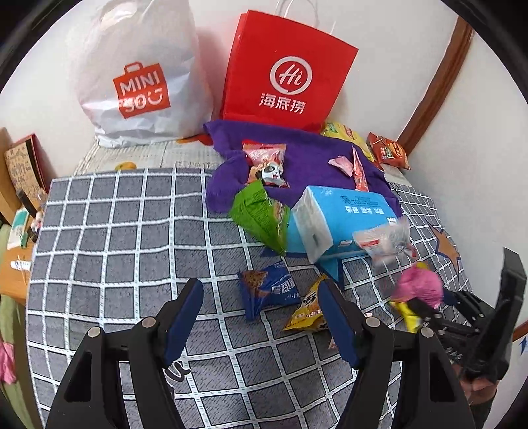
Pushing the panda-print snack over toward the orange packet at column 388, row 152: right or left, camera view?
Right
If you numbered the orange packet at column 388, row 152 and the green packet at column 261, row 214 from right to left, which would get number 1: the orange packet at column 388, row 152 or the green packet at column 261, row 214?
The orange packet
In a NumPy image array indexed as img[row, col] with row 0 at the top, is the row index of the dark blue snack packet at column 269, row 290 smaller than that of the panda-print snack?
No
